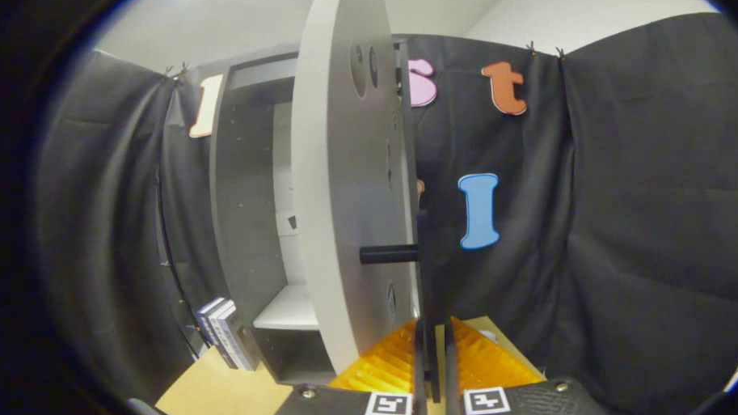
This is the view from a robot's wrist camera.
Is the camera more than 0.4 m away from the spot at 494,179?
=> Yes.
